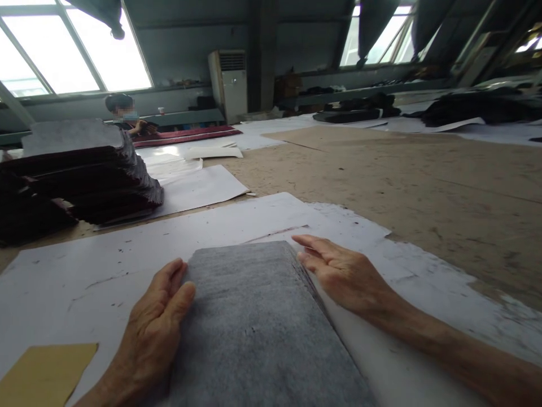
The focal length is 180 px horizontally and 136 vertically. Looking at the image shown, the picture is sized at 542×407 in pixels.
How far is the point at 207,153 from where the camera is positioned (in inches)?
29.23

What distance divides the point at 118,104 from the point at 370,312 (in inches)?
69.49

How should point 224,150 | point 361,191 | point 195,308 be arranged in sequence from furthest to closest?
point 224,150, point 361,191, point 195,308

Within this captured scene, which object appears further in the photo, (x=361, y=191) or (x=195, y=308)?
(x=361, y=191)

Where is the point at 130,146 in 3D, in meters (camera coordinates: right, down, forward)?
(-0.270, -0.150, 0.296)

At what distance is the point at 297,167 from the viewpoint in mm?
623

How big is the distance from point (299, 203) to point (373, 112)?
1231 mm

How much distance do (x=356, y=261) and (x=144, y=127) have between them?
65.65 inches

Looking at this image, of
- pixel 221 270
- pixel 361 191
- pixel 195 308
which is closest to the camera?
pixel 195 308

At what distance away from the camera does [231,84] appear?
11.108 ft

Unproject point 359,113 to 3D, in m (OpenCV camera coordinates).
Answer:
(0.511, -0.726, 1.282)

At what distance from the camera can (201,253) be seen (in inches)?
11.12

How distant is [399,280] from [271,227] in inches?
7.24

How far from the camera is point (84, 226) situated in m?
0.324

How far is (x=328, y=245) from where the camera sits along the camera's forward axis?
234mm

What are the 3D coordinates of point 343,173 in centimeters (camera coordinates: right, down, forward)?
(19.3, -11.4, 57.9)

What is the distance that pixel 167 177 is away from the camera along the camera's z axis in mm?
559

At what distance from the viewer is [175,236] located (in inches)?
12.49

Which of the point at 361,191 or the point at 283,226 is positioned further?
the point at 361,191

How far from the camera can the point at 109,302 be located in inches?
7.68

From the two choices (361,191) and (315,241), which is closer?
(315,241)

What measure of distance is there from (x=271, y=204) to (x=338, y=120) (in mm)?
1132

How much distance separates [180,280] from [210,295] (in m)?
0.047
